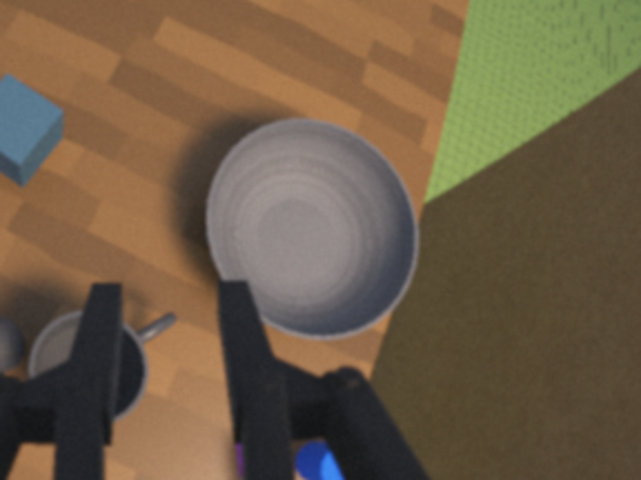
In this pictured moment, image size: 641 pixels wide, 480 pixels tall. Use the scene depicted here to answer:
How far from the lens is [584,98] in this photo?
1.767 m

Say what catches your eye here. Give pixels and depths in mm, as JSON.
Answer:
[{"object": "cylinder", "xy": [319, 467], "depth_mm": 459}, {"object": "cube", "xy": [14, 130], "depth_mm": 422}, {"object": "bowl", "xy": [312, 227], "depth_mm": 556}]

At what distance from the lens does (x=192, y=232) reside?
517 mm

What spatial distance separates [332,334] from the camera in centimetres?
49.2

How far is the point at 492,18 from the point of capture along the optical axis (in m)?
1.699

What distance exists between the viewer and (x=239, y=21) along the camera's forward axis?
0.586 metres

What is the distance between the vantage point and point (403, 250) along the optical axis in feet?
1.786

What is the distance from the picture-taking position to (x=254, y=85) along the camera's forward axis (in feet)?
1.883
